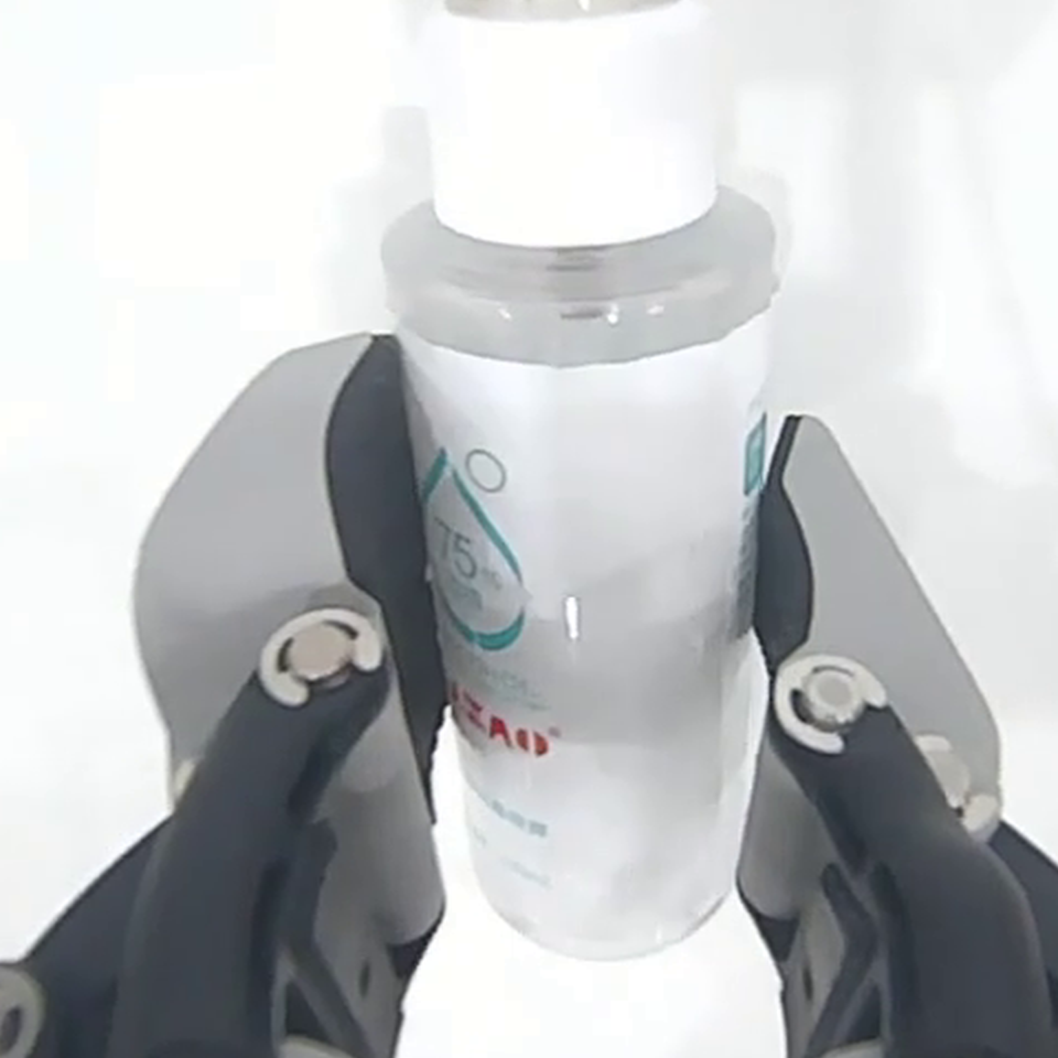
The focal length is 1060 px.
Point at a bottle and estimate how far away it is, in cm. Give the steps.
Location: (585, 294)
Endpoints: (393, 307), (774, 252)
Apparent span = √((774 - 393)² + (307 - 252)²) = 385 px
Actual span ≈ 3.7 cm
Depth = focal length · actual span / apparent span = 1060 · 3.7 / 385 = 10.2 cm
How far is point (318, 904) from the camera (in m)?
0.08
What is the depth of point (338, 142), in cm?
11.9
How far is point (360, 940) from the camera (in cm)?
8.9
